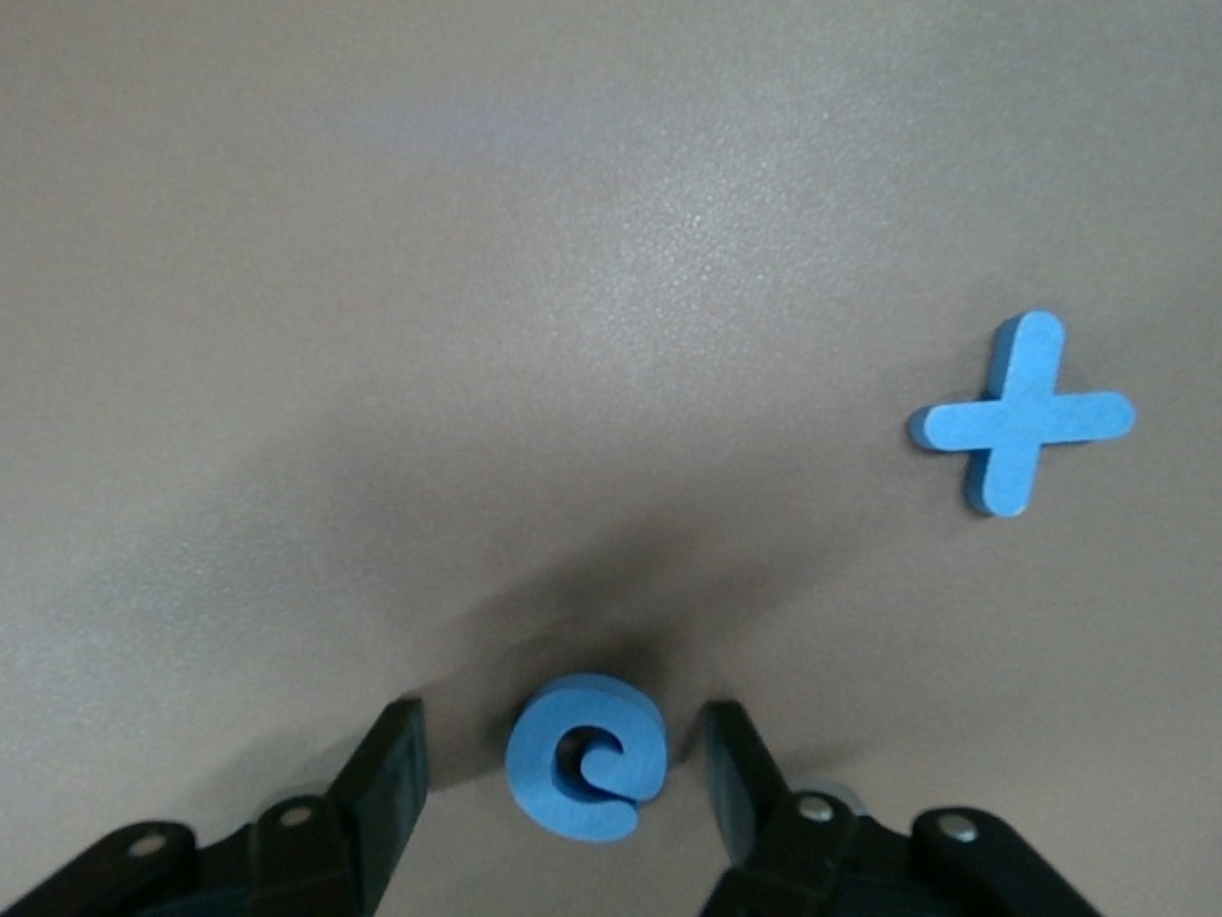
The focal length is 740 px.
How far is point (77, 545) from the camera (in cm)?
14.7
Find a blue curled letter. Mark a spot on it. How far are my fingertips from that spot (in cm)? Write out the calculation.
Where the fingertips would meet: at (566, 730), depth ≈ 16.4 cm
Blue curled letter: at (587, 757), depth ≈ 14.6 cm
Forward = object depth - fingertip depth = 14.6 - 16.4 = -1.8 cm
Right of the fingertips ≈ 0.5 cm
Down from the fingertips ≈ -0.1 cm
Total distance = sqrt(forward^2 + right^2 + down^2) = sqrt((-1.8)^2 + 0.5^2 + (-0.1)^2) = 1.9 cm
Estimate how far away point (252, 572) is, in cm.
14.7
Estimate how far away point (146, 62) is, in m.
0.14
